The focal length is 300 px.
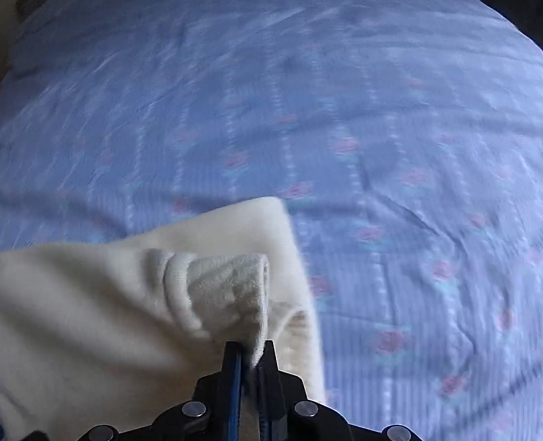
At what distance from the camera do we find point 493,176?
225 millimetres

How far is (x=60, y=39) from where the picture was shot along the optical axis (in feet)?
2.268

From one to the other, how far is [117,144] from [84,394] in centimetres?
26.0

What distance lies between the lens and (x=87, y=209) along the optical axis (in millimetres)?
265

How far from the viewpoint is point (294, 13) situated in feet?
1.243

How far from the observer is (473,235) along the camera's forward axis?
20.7 cm

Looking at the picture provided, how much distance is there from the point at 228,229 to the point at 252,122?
0.115 meters

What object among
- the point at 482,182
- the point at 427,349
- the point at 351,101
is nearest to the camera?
the point at 427,349

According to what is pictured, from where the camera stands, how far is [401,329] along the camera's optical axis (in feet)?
0.618

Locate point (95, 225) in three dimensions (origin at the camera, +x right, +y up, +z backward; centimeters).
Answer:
(-16.6, 0.0, -25.3)

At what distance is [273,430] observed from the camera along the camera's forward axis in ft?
0.203

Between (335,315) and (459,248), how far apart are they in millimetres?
114

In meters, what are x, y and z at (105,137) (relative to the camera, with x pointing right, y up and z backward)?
(-0.195, 0.108, -0.315)

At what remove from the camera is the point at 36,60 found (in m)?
0.689

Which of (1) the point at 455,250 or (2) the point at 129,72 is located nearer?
(1) the point at 455,250

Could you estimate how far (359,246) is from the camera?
0.218 m

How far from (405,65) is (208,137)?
0.231 m

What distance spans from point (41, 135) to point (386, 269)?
518 mm

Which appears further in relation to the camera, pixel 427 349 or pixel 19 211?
pixel 19 211

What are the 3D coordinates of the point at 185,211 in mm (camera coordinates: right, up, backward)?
(-69, 8, -238)

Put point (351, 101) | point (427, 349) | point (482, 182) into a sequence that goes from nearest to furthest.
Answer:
point (427, 349), point (482, 182), point (351, 101)

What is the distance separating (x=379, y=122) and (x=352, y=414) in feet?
0.795
